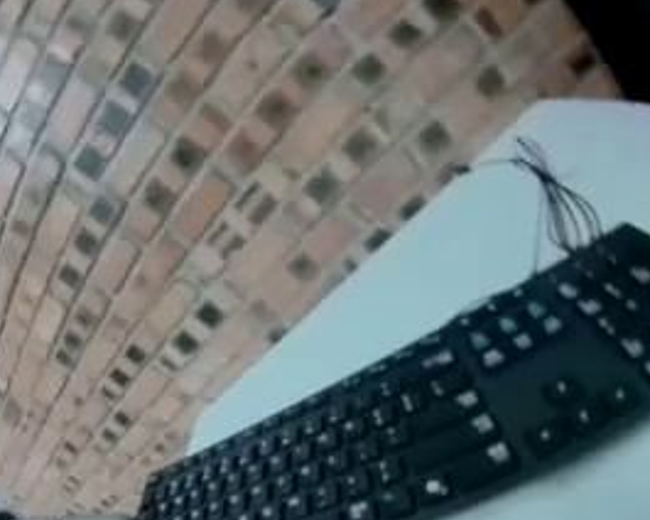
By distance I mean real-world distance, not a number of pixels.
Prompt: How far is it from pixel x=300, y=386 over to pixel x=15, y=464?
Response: ~1.018 m.

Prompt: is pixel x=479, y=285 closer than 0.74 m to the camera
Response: Yes.

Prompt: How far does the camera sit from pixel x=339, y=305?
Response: ~0.555 m.

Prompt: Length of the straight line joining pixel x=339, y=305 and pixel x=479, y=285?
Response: ~0.242 m.

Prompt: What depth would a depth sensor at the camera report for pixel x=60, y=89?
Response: ~0.470 m.

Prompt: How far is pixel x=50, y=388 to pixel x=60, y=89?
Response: ~0.618 m.

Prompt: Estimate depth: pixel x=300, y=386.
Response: ~0.468 m.

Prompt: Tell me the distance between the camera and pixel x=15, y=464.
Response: ~0.746 m.

